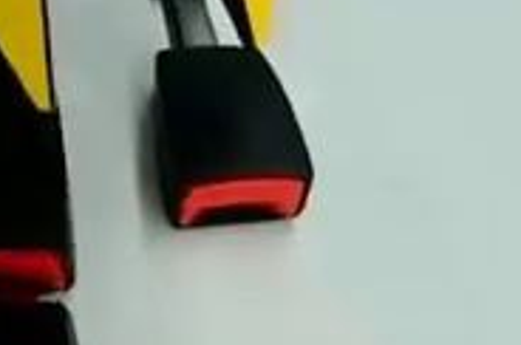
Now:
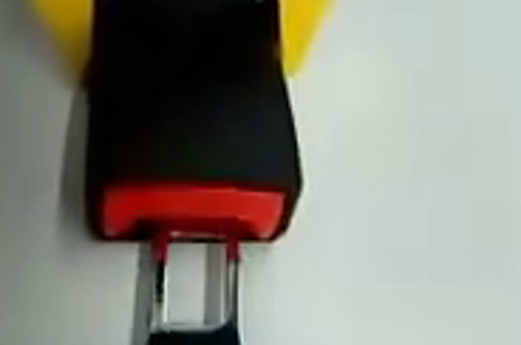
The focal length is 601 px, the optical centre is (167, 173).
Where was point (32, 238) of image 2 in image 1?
[128, 239]
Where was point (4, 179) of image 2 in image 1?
[98, 200]
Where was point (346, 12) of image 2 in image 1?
[320, 41]
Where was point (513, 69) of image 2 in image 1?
[453, 64]
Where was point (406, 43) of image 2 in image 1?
[368, 58]
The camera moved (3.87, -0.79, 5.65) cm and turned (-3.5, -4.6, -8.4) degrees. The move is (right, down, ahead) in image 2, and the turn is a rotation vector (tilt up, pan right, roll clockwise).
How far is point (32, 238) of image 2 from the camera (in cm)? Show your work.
Same point in image 1: (128, 239)
Lens distortion: small
Corrected for the turn = (128, 239) rotated by (3.5, 4.6, 8.4) degrees = (170, 199)
Disparity in x = 170 - 32 = 138 px
Pixels from centre = 170 - 167 = 3 px
Depth = (focal length × move right - pixels from centre × move ahead) / disparity = (601 × 3.87 - 3 × 5.65) / 138 = (2325.87 - 16.95) / 138 = 2308.92 / 138 = 16.7 cm
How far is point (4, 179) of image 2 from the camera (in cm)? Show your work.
Same point in image 1: (98, 200)
Lens distortion: small
Corrected for the turn = (98, 200) rotated by (3.5, 4.6, 8.4) degrees = (146, 157)
Disparity in x = 146 - 4 = 142 px
Pixels from centre = 146 - 167 = -21 px
Depth = (focal length × move right - pixels from centre × move ahead) / disparity = (601 × 3.87 - (-21) × 5.65) / 142 = (2325.87 - (-118.65)) / 142 = 2444.52 / 142 = 17.2 cm
